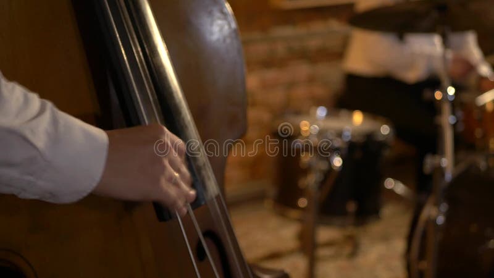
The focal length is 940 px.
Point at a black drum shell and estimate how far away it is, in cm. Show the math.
Position in the image: (344, 186)
Edges: (273, 193), (382, 175)
Size in the image = sqrt((382 - 273)^2 + (193 - 175)^2) = 110 px
True size ≈ 40.0 cm
Distance = focal length * true size / size in the image = 940 * 40.0 / 110 = 341.8 cm
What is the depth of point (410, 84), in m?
3.624
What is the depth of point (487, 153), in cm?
315.5
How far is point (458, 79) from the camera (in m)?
3.486
